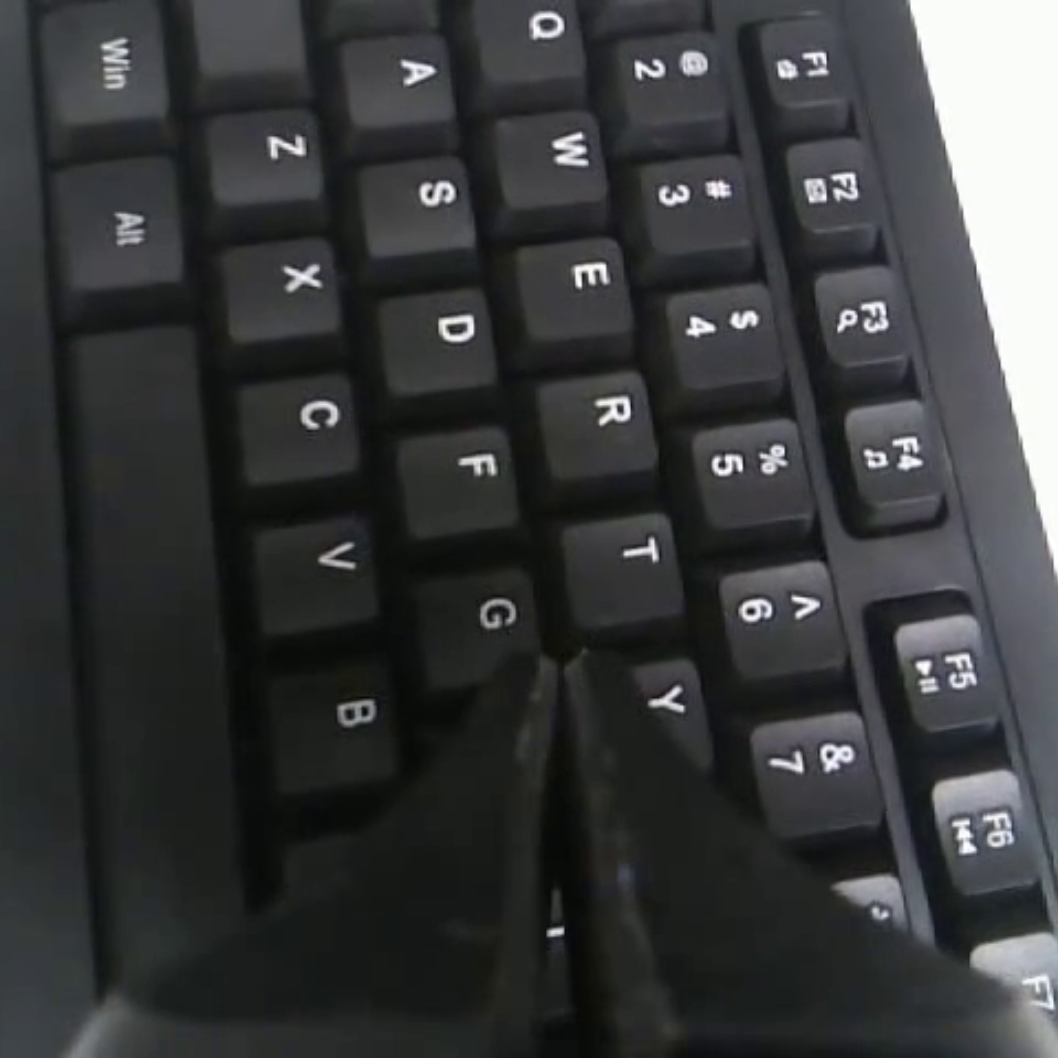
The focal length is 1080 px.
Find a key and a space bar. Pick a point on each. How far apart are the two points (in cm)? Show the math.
Key: at (102, 49), depth ≈ 14.9 cm
Space bar: at (166, 876), depth ≈ 12.7 cm
Gap in the image plane ≈ 10.6 cm
Depth gap = 14.9 − 12.7 = 2.2 cm
Total distance = √(gap in the image plane² + depth gap²) = √(10.6² + 2.2²) = 10.8 cm
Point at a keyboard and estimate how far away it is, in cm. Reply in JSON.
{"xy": [386, 347], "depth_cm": 14.2}
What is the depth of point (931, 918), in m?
0.132
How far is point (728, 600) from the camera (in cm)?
13.7
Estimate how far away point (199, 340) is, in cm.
14.1
